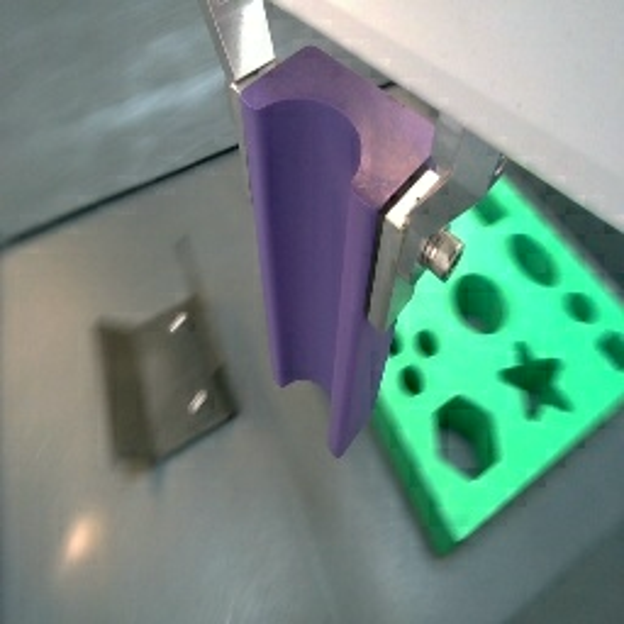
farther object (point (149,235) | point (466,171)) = point (149,235)
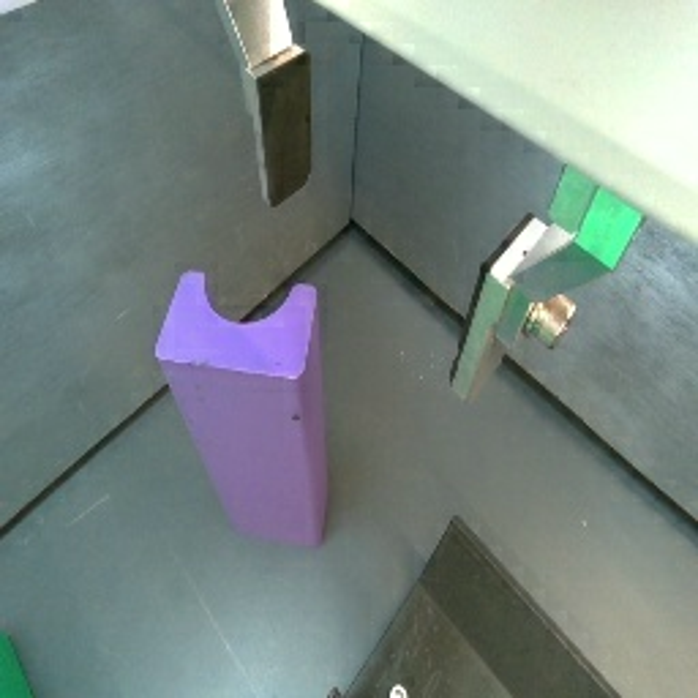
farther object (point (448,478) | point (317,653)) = point (448,478)
